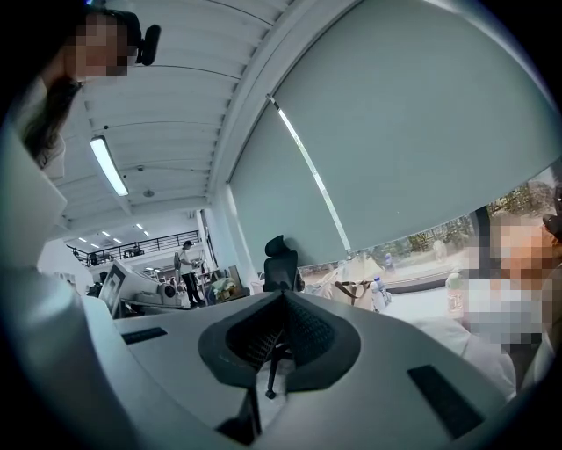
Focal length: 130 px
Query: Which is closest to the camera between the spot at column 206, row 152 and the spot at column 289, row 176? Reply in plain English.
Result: That's the spot at column 289, row 176.
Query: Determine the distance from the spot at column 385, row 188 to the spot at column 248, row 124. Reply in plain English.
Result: About 1.73 m apart.
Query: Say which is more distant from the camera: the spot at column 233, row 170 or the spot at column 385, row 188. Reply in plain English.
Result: The spot at column 233, row 170, I'd say.
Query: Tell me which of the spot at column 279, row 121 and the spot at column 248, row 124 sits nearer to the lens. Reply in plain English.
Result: It's the spot at column 279, row 121.
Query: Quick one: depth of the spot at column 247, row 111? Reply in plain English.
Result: Somewhere near 1.30 m.
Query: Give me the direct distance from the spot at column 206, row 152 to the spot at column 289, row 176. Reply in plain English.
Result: Somewhere around 1.76 m.
